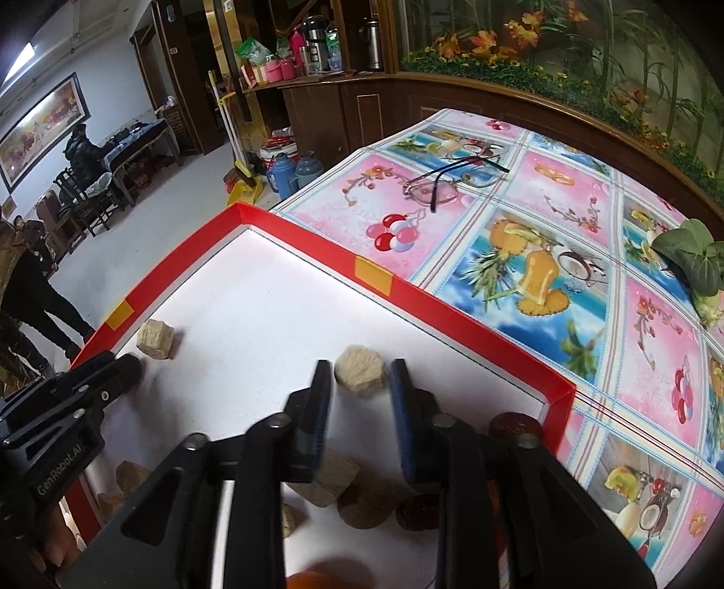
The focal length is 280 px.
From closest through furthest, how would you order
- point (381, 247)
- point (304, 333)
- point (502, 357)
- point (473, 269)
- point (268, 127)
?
point (502, 357), point (304, 333), point (473, 269), point (381, 247), point (268, 127)

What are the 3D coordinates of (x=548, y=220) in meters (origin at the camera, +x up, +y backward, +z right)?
(0.072, -0.207, 0.175)

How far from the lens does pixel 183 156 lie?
2.88 metres

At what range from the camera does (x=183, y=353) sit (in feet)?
0.50

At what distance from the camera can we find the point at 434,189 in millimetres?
228

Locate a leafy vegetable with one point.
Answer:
[692, 258]

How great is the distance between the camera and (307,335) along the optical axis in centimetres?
15.3

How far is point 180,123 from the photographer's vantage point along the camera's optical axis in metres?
2.43

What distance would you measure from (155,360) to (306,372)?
110mm

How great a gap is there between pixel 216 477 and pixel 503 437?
0.372 ft

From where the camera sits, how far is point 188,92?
2097 mm

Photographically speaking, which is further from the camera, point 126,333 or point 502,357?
point 126,333

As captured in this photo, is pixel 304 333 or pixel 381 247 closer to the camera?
pixel 304 333

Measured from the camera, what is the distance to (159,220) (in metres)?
1.90

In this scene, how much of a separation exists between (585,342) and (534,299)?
0.05m

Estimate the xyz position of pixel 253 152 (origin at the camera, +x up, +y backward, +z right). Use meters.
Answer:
(1.076, -1.737, -0.774)

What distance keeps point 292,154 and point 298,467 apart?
1687mm

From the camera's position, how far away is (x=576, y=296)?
15.6 centimetres

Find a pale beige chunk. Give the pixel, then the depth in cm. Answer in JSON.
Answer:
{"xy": [360, 377], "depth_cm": 12.3}

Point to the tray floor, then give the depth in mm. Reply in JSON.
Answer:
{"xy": [253, 290], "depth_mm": 177}
